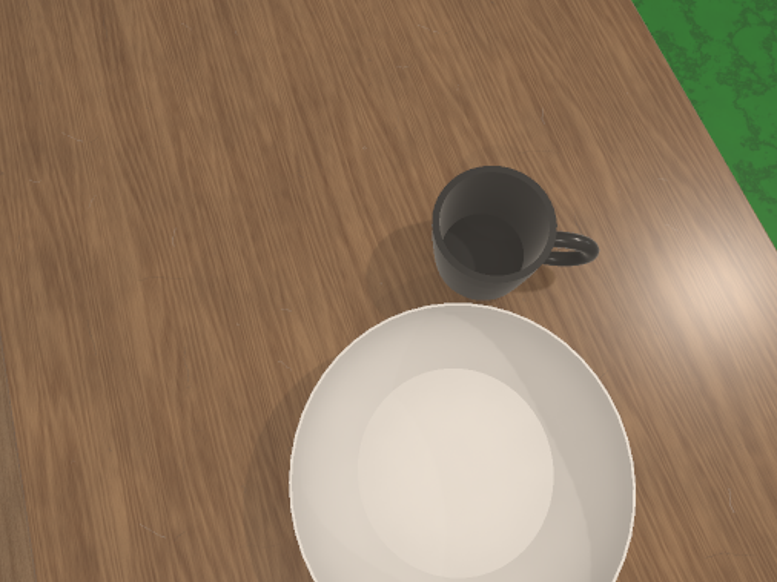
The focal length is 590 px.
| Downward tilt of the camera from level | 76° |
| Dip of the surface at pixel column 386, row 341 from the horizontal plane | 59° |
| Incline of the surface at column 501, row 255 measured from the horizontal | 0° |
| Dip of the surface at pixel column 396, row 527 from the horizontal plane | 0° |
